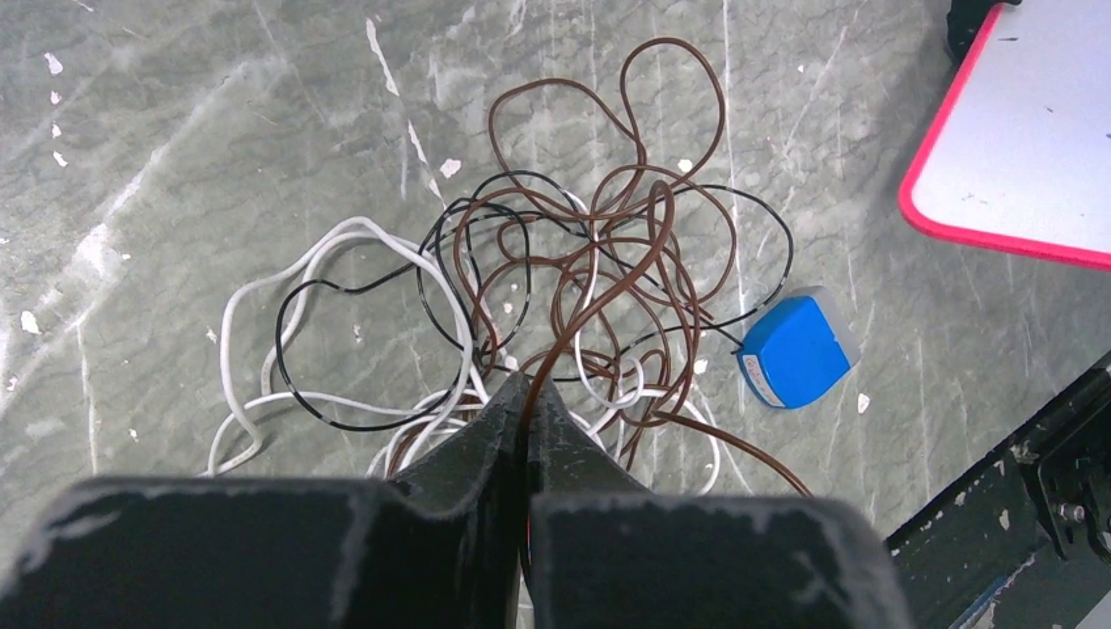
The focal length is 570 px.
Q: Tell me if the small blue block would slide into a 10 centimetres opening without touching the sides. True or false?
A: true
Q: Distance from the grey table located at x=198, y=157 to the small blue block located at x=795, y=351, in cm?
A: ~25.2 centimetres
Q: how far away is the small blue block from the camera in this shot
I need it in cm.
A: ~25.9 centimetres
